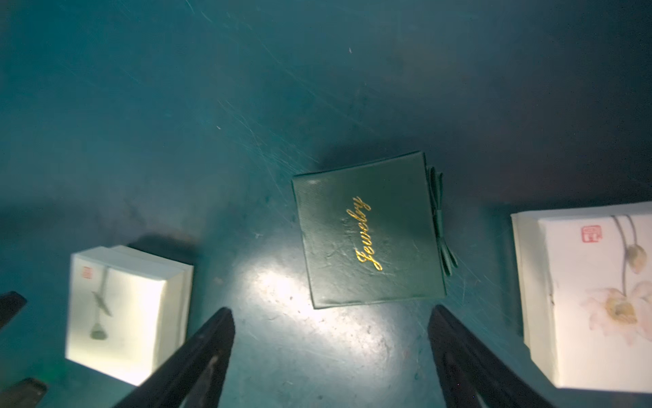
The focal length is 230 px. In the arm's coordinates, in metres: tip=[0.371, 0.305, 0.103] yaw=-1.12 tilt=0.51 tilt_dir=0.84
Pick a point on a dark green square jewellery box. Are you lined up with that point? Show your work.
Dark green square jewellery box: at (379, 255)
Spot straight below the gripper: (351, 281)
Error right in the picture ≈ 0.017 m
Error up in the picture ≈ 0.017 m
Picture right, in the arm's axes = (cos(yaw), sin(yaw)) = (cos(-1.12), sin(-1.12)) = (0.436, -0.900)
Picture up, in the arm's axes = (-sin(yaw), cos(yaw)) = (0.900, 0.436)
Move = error right · picture right + error up · picture up = 0.017 · (0.436, -0.900) + 0.017 · (0.900, 0.436) = (0.023, -0.008) m
New position = tip + move = (0.371, 0.305) + (0.023, -0.008) = (0.394, 0.297) m
Length of the move = √(0.023² + (-0.008)²) = 0.024 m
Lined up (within 0.02 m)? 0.024 ≥ 0.02, so no
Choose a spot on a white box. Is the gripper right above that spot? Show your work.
White box: at (130, 288)
Spot straight below the gripper: (351, 281)
Error right in the picture ≈ -0.175 m
Error up in the picture ≈ -0.017 m
Picture right, in the arm's axes = (cos(yaw), sin(yaw)) = (cos(-1.12), sin(-1.12)) = (0.436, -0.900)
Picture up, in the arm's axes = (-sin(yaw), cos(yaw)) = (0.900, 0.436)
Move = error right · picture right + error up · picture up = -0.175 · (0.436, -0.900) + (-0.017) · (0.900, 0.436) = (-0.092, 0.150) m
New position = tip + move = (0.371, 0.305) + (-0.092, 0.150) = (0.279, 0.455) m
Length of the move = √((-0.092)² + 0.150²) = 0.176 m
Lined up (within 0.02 m)? 0.176 ≥ 0.02, so no
